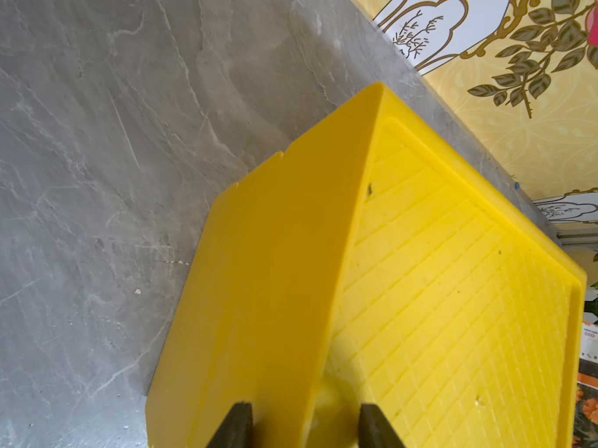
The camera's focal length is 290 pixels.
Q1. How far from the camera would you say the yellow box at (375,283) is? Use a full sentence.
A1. The estimated depth of the yellow box from the camera is 10.2 cm.

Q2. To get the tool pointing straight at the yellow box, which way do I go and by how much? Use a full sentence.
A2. In the wrist camera view, aligning the jaws with the yellow box takes a move of 2.6 cm right and 3.4 cm up.

